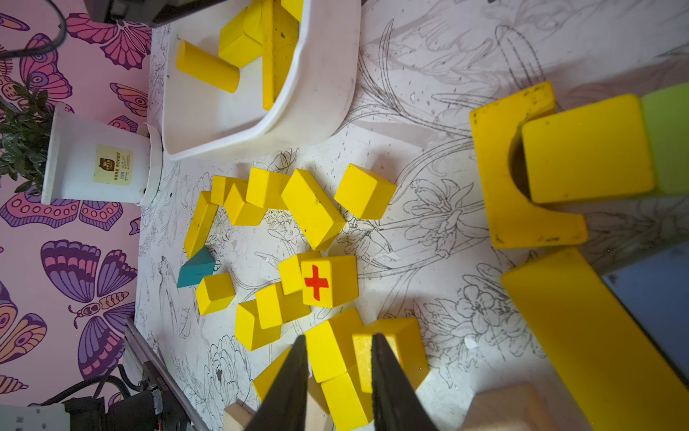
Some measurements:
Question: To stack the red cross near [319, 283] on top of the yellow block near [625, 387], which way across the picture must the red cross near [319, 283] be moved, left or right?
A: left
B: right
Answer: B

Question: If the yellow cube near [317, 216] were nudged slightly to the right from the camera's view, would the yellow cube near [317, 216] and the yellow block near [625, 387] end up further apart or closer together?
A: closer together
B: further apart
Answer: A

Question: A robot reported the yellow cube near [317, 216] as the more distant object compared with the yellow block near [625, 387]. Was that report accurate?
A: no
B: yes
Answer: B

